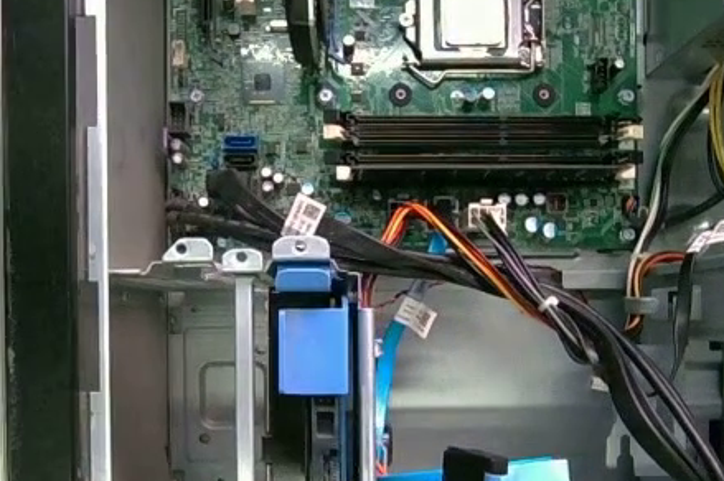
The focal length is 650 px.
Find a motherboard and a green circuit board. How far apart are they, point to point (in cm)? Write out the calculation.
Motherboard: at (370, 66), depth ≈ 33.7 cm
Green circuit board: at (238, 79), depth ≈ 33.5 cm
Offset across the image ≈ 6.8 cm
Depth offset = 33.7 − 33.5 = 0.2 cm
Straight-line distance = √(offset across the image² + depth offset²) = √(6.8² + 0.2²) = 6.8 cm
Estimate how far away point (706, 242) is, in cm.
27.5
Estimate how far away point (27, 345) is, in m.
0.180
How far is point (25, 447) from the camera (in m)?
0.180
